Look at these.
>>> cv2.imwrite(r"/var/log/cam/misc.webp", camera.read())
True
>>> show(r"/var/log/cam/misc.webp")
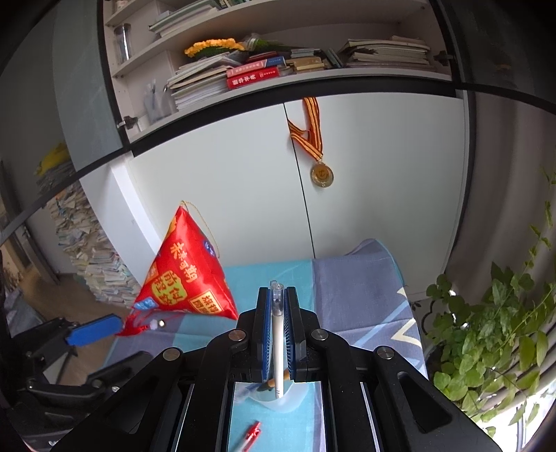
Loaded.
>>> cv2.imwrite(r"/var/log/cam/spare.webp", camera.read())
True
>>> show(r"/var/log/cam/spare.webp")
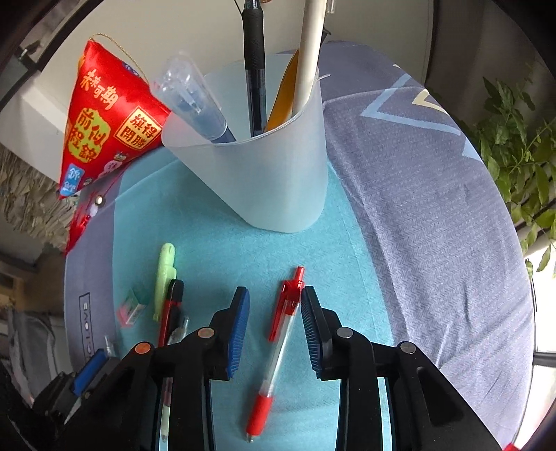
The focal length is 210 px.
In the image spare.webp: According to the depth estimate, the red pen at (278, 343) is 0.127 metres from the camera.
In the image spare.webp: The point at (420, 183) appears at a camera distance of 0.134 metres.
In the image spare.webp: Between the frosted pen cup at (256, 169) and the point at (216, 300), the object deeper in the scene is the point at (216, 300).
